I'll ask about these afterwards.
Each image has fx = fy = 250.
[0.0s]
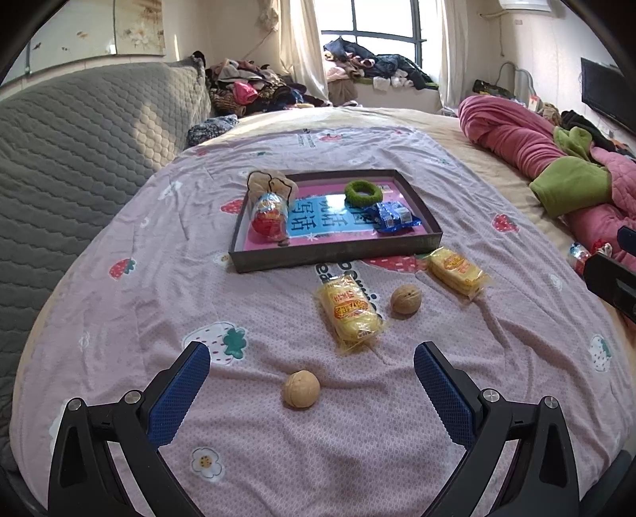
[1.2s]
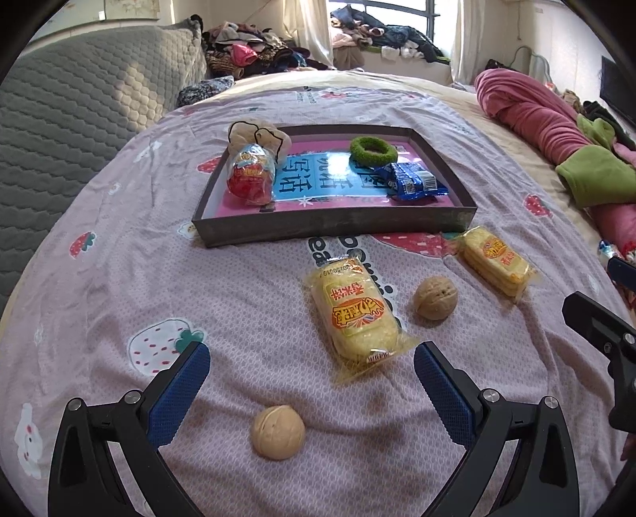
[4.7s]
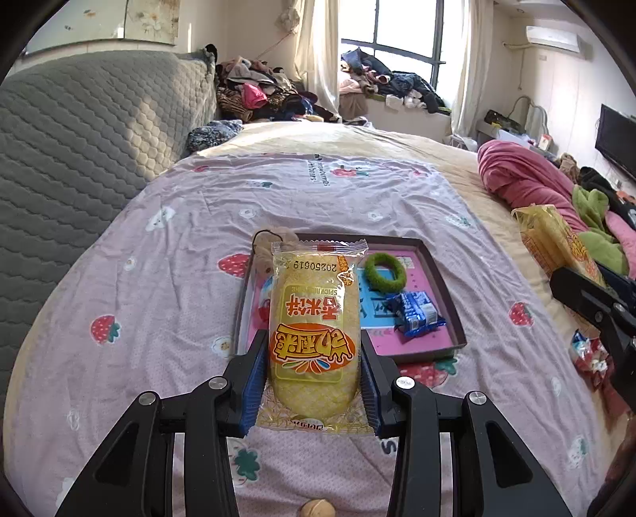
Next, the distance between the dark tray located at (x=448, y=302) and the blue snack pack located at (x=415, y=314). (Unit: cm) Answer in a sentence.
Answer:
I get 7.1 centimeters.
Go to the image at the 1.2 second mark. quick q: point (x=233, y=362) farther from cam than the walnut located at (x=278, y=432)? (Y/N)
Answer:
Y
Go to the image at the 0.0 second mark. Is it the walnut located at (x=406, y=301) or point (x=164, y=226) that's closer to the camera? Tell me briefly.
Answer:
Closer: the walnut located at (x=406, y=301)
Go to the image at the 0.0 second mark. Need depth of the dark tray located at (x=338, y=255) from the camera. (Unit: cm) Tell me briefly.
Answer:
Roughly 32.8 centimeters from the viewpoint.
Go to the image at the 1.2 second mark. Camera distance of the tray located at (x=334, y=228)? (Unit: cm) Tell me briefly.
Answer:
About 23.5 centimeters from the camera.
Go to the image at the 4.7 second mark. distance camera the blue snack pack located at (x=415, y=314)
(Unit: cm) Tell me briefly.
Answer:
Depth: 31.5 centimeters.
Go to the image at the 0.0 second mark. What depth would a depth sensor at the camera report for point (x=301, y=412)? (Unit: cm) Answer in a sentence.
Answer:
I'd estimate 18.8 centimeters.
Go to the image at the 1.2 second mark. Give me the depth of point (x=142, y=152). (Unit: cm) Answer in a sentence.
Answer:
It's roughly 42.3 centimeters from the lens.
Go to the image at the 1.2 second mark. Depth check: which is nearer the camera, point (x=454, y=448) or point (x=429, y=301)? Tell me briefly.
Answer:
Looks like point (x=454, y=448).
